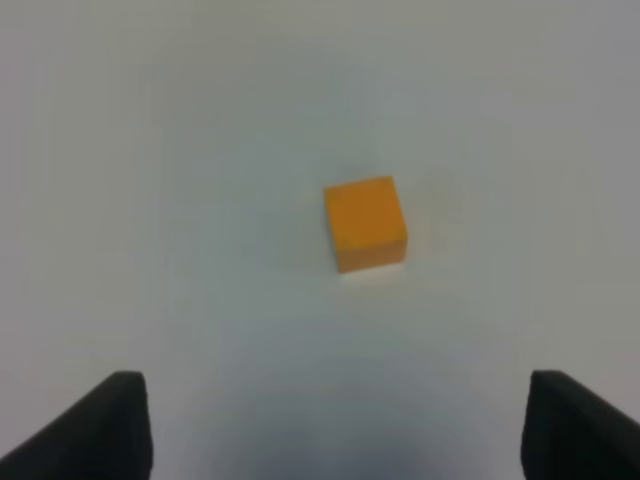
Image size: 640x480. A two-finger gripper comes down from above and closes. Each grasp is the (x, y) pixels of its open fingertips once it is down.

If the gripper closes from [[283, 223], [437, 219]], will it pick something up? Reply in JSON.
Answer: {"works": true}

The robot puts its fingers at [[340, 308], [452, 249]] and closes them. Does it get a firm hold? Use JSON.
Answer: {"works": false, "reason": "slips"}

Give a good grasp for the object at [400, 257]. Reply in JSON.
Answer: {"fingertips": [[308, 243], [413, 223]]}

